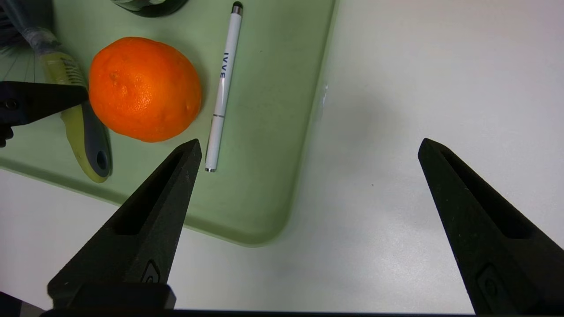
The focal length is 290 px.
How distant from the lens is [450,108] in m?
0.205

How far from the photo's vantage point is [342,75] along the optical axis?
22.1 centimetres

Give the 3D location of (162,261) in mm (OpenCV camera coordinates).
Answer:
(-34, 29, 80)

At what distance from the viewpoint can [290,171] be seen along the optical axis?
23.1cm

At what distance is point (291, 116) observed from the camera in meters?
0.229

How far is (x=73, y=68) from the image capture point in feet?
0.826

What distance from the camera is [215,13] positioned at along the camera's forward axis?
9.40 inches

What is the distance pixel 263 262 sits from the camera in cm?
24.2

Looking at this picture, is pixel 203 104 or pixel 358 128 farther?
pixel 203 104

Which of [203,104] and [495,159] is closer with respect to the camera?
[495,159]

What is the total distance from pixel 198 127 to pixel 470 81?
0.213 metres

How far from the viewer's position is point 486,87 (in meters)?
0.200

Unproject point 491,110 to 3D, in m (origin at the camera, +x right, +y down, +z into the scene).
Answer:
(0.146, -0.035, 0.200)

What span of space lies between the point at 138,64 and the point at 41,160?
0.650 ft

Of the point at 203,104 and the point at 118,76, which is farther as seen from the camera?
the point at 203,104

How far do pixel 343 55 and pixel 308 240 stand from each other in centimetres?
14.9

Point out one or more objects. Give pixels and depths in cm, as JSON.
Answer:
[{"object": "pen", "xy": [223, 88], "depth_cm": 23.2}]

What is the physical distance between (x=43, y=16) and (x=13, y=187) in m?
0.178
